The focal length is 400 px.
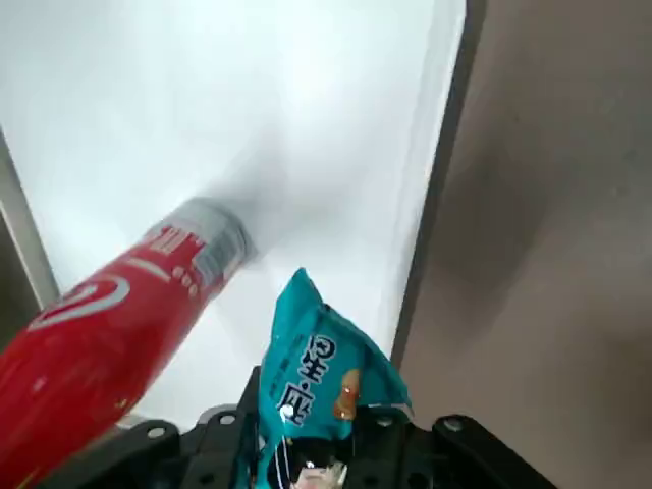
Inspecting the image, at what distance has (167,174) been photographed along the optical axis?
232 millimetres

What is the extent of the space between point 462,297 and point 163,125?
7.70 inches

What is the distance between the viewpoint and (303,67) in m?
0.186

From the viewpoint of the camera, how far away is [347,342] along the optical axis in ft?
0.383

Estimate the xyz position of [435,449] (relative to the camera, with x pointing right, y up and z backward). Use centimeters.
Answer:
(2.7, -5.0, -9.7)

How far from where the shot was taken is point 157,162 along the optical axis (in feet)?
0.754

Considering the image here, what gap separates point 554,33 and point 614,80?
3.3 cm

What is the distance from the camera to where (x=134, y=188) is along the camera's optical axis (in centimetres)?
24.3

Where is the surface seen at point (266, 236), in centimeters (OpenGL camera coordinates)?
(-3.7, 0.6, -23.9)

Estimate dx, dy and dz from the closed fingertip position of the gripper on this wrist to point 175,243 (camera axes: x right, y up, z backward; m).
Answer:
(-0.065, 0.056, -0.035)

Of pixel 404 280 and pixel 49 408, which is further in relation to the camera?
pixel 404 280

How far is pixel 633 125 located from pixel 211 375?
12.24 inches

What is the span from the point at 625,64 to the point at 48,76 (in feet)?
0.928

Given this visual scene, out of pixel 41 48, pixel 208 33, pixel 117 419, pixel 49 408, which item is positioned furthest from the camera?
pixel 41 48

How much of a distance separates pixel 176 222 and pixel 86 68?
9.8cm

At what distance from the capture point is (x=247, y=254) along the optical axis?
248 millimetres

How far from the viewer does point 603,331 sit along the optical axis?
221 millimetres

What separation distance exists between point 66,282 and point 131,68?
182mm

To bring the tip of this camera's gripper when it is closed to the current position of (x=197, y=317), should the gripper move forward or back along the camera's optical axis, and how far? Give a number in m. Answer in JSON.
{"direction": "forward", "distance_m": 0.034}

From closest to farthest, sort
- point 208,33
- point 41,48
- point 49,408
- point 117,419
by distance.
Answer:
point 49,408 → point 117,419 → point 208,33 → point 41,48

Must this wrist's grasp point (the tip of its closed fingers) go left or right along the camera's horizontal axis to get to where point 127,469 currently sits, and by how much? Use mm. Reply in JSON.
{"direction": "left", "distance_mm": 38}

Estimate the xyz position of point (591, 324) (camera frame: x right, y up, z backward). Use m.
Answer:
(0.149, -0.044, -0.220)

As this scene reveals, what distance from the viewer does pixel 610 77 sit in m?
0.162

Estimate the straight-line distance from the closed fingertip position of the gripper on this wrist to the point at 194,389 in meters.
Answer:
0.214

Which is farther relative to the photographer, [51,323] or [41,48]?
[41,48]

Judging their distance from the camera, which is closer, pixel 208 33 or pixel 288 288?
pixel 288 288

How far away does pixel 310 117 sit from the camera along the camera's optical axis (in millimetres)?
197
